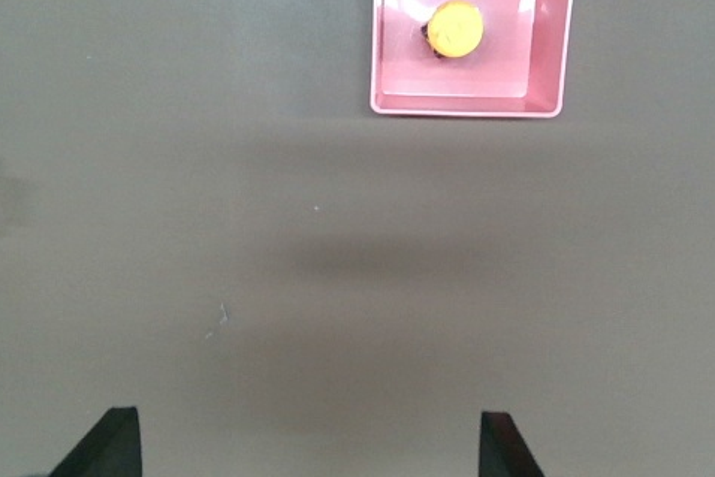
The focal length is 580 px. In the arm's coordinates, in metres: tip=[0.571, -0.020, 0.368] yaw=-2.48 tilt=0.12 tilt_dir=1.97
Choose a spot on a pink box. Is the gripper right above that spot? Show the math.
Pink box: at (515, 75)
Spot straight below the gripper: (350, 185)
Error right in the image ≈ 0.143 m
Error up in the image ≈ 0.096 m
Image right, in the arm's axes = (cos(yaw), sin(yaw)) = (cos(-2.48), sin(-2.48)) = (-0.789, -0.614)
Image up, in the arm's axes = (-sin(yaw), cos(yaw)) = (0.614, -0.789)
Move = error right · image right + error up · image up = 0.143 · (-0.789, -0.614) + 0.096 · (0.614, -0.789) = (-0.054, -0.164) m
New position = tip + move = (0.571, -0.020) + (-0.054, -0.164) = (0.517, -0.184) m
Distance to move = √((-0.054)² + (-0.164)²) = 0.173 m
Lined up (within 0.02 m)? 0.173 ≥ 0.02, so no
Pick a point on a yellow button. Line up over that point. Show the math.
Yellow button: at (455, 27)
Spot straight below the gripper: (350, 185)
Error right in the image ≈ 0.079 m
Error up in the image ≈ 0.129 m
Image right, in the arm's axes = (cos(yaw), sin(yaw)) = (cos(-2.48), sin(-2.48)) = (-0.789, -0.614)
Image up, in the arm's axes = (-sin(yaw), cos(yaw)) = (0.614, -0.789)
Move = error right · image right + error up · image up = 0.079 · (-0.789, -0.614) + 0.129 · (0.614, -0.789) = (0.017, -0.150) m
New position = tip + move = (0.571, -0.020) + (0.017, -0.150) = (0.588, -0.170) m
Distance to move = √(0.017² + (-0.150)²) = 0.151 m
Lined up already (within 0.02 m)? 0.151 ≥ 0.02, so no
